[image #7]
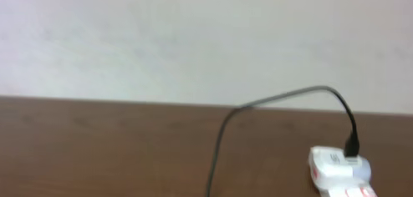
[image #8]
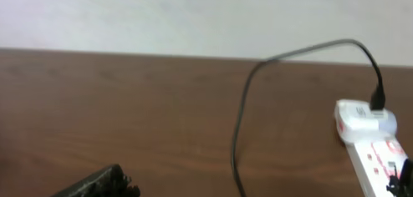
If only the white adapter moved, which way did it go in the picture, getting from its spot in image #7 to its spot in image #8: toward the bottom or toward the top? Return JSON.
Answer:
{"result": "toward the top"}
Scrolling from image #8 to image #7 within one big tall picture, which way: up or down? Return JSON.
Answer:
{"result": "up"}
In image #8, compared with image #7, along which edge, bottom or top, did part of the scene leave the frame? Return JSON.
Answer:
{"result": "top"}
